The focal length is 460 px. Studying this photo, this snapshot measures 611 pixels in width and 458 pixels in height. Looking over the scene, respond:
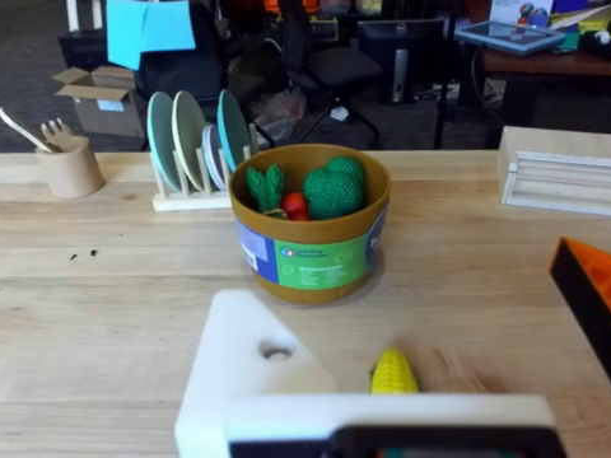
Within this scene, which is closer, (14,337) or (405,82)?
(14,337)

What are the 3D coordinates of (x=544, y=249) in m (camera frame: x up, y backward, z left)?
(-0.021, -0.458, -0.244)

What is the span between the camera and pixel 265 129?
285.1 cm

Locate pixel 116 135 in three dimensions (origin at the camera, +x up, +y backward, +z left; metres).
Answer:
(0.559, -2.870, 1.125)

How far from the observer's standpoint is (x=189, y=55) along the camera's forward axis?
1.87 m

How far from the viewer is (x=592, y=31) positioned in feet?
4.53

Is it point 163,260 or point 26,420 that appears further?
point 163,260

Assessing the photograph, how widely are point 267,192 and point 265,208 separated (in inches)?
0.56

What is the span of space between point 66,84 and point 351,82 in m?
1.75

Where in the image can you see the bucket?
(311, 223)

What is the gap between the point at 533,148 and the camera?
1.749ft

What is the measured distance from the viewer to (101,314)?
41.7 centimetres

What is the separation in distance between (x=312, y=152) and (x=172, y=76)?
1.65m

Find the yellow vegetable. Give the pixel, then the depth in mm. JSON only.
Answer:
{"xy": [395, 373], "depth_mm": 313}

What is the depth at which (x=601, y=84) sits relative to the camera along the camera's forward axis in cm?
334.7

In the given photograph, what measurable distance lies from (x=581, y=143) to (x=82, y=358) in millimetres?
571

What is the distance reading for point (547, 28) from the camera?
1.51 m

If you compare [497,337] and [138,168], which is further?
[138,168]

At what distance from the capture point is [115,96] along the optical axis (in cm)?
269.9
